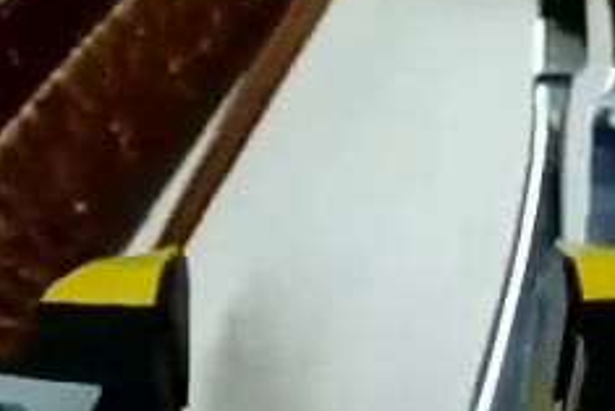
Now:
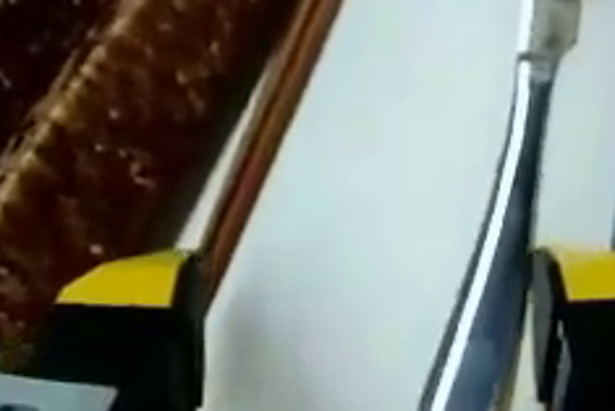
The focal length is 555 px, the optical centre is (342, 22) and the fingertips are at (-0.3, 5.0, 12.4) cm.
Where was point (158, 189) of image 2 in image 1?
[140, 160]
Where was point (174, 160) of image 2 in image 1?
[157, 137]
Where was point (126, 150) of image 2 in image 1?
[118, 125]
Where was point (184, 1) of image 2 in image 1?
out of view
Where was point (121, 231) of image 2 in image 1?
[104, 191]
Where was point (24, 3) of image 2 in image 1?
out of view
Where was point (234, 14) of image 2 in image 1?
[225, 15]
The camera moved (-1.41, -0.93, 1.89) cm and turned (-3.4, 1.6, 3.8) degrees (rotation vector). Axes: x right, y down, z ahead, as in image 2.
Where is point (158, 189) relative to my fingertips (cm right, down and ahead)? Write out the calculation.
Match in image 1: (140, 160)
Lens distortion: significant, but it mostly cancels in the depth
Corrected for the turn = (140, 160) rotated by (3.4, -1.6, -3.8) degrees = (134, 140)
Shift in y = 140 - 189 = -49 px
Pixels from centre = 140 - 22 = 118 px
Depth = (focal length * move down - pixels from centre * move ahead) / shift = (555 * (-0.93) - 118 * 1.89) / (-49) = (-516.15 - 223.02) / (-49) = -739.17 / (-49) = 15.1 cm
Right of the camera ~ -5.4 cm
Down from the camera ~ 4.9 cm
From the fingertips = (right, down, depth) - fingertips = (-5.4, 4.9, 15.1) - (-0.3, 5.0, 12.4) = (-5.1, -0.1, 2.7) cm
Between the fingers? no
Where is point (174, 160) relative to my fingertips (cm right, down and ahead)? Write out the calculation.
Match in image 1: (157, 137)
Lens distortion: small
Corrected for the turn = (157, 137) rotated by (3.4, -1.6, -3.8) degrees = (149, 116)
Shift in y = 116 - 160 = -44 px
Pixels from centre = 116 - 22 = 94 px
Depth = (focal length * move down - pixels from centre * move ahead) / shift = (555 * (-0.93) - 94 * 1.89) / (-44) = (-516.15 - 177.66) / (-44) = -693.81 / (-44) = 15.8 cm
Right of the camera ~ -5.1 cm
Down from the camera ~ 4.2 cm
From the fingertips = (right, down, depth) - fingertips = (-5.1, 4.2, 15.8) - (-0.3, 5.0, 12.4) = (-4.8, -0.8, 3.4) cm
Between the fingers? no
